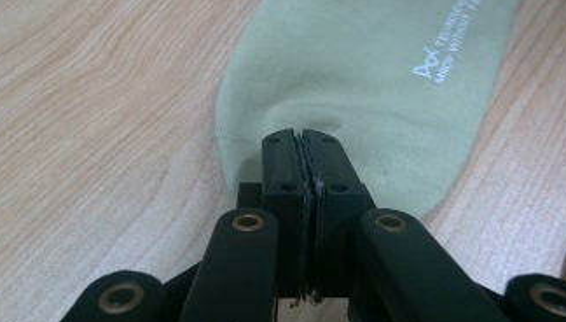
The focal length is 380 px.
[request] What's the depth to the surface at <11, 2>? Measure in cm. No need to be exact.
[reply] Approx. 15 cm.
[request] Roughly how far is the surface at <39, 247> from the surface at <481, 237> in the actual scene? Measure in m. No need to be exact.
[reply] Approx. 0.13 m.
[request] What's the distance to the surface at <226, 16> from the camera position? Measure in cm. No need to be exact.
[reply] Approx. 14 cm.
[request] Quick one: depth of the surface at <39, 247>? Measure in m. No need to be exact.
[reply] Approx. 0.11 m.
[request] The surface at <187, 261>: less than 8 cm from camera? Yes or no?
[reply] No.
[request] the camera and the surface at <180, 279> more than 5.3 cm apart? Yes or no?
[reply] Yes.
